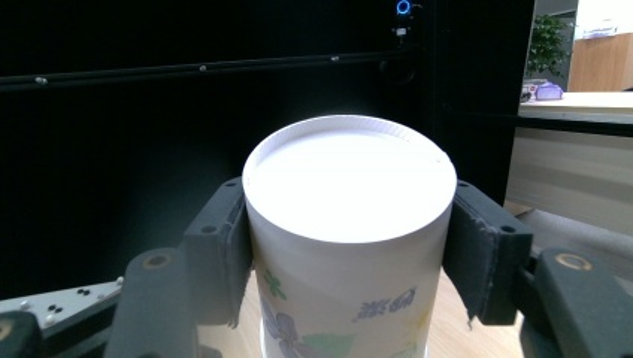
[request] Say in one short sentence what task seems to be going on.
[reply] A two-fingered gripper is grasping an upside-down paper cup.
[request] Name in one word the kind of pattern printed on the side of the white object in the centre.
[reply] Floral
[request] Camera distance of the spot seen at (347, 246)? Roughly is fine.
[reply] Around 0.07 meters.
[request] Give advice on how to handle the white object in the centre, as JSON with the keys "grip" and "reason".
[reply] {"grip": "gentle, from both sides", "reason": "its thin walls could be crushed"}
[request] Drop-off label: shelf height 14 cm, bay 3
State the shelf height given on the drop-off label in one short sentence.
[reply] The shelf height is 14 cm.
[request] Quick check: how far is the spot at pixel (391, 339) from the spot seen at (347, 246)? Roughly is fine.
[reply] They're about 0.03 meters apart.
